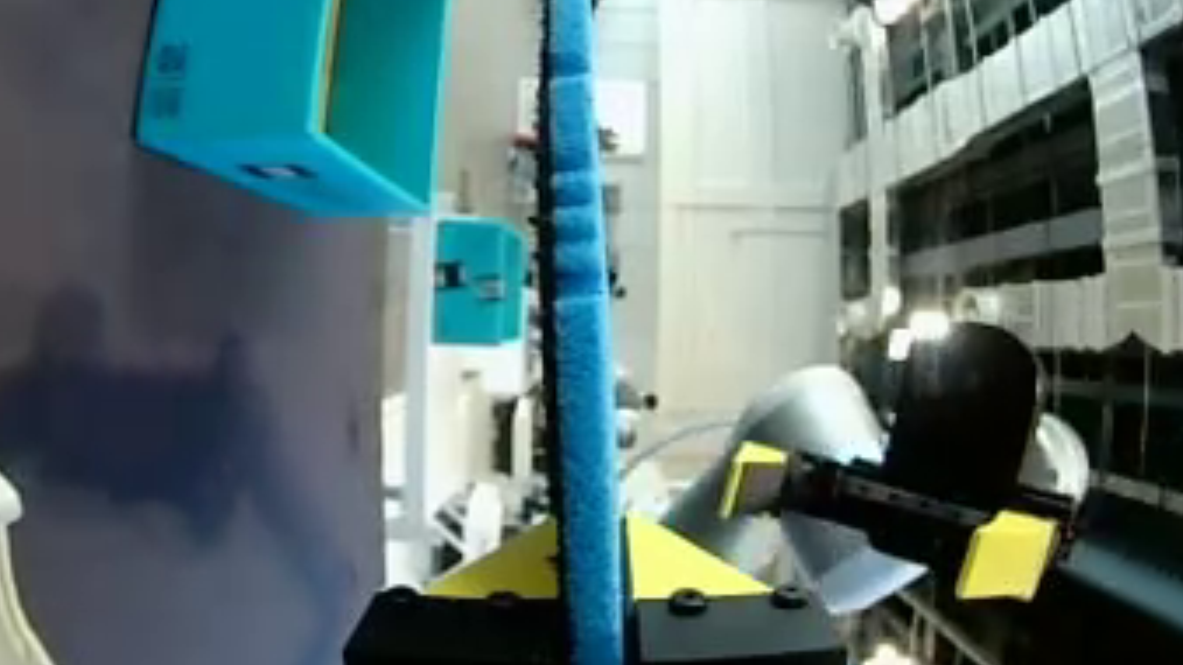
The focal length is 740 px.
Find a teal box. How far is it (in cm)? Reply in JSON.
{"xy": [477, 253], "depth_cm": 166.2}
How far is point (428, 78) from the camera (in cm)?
81.2
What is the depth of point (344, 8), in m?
0.822
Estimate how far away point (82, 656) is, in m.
0.325
